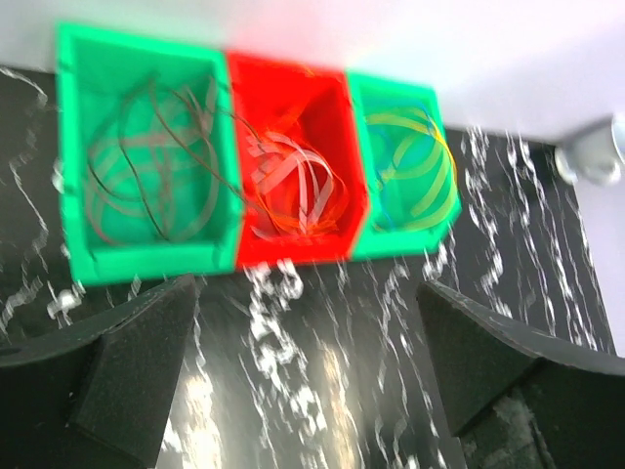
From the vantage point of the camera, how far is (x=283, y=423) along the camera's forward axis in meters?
0.356

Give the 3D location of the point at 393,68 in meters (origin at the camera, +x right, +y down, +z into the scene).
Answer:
(0.081, -0.173, 0.387)

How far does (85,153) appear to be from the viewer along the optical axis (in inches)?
12.59

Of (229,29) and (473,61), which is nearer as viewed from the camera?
(229,29)

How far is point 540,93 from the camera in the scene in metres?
0.489

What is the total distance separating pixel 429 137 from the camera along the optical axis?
42.5 cm

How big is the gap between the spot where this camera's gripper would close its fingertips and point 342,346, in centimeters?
27.0

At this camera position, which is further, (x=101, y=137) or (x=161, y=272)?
(x=101, y=137)

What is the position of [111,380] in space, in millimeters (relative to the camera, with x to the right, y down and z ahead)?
(-46, 32, 85)

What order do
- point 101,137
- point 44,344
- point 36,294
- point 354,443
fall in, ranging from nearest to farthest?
point 44,344 → point 36,294 → point 101,137 → point 354,443

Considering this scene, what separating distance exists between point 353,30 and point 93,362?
327mm

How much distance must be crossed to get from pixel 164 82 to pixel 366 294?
0.957 ft

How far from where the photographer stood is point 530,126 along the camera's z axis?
23.64 inches

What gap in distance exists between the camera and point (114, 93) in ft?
1.100

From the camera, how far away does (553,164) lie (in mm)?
661

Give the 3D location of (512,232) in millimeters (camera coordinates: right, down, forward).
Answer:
(299, -9, 570)

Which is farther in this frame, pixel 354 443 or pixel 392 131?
pixel 392 131

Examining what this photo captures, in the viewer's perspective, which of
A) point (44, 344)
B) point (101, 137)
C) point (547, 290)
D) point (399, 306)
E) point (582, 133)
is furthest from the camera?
point (582, 133)

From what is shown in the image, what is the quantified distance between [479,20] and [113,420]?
39.0 centimetres

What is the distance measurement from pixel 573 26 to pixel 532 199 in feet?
1.001

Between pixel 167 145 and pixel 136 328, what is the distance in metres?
0.292

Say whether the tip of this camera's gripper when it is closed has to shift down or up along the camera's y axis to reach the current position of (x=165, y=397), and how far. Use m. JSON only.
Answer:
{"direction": "down", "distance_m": 0.030}

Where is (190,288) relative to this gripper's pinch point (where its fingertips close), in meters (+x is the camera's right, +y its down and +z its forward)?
(-0.044, 0.000, -0.007)

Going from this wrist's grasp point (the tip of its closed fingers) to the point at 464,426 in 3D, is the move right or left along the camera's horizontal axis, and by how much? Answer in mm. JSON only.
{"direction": "right", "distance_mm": 44}

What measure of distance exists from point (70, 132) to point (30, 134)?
3.54 inches

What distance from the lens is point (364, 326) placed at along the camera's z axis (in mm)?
417

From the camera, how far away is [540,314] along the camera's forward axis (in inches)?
22.05
